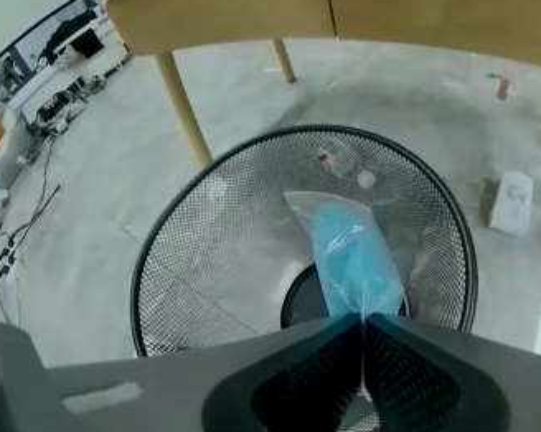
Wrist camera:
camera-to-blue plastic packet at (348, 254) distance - 4.8 inches.
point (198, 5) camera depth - 9.5 inches.
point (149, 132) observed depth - 37.0 inches.
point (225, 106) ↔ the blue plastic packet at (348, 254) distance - 32.6 inches.
